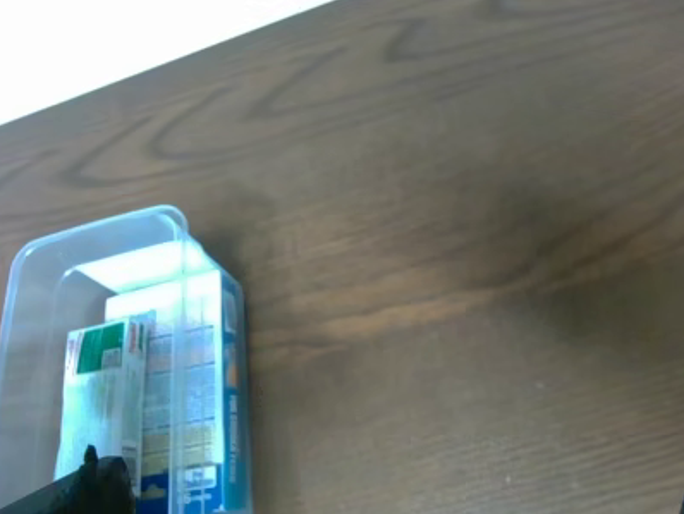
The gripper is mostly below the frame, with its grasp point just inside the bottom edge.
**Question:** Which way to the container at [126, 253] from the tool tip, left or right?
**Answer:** Left, no doubt.

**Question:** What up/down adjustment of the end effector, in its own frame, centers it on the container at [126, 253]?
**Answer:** Shift 6.1cm down.

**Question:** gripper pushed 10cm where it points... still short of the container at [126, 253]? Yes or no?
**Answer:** Yes

